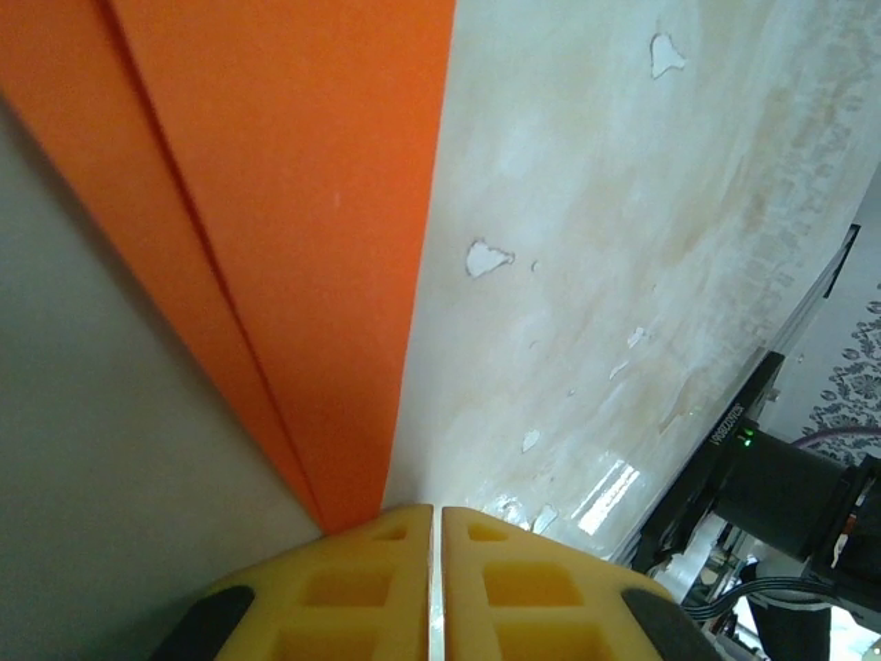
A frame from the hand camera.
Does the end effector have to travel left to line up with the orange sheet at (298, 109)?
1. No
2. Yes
2

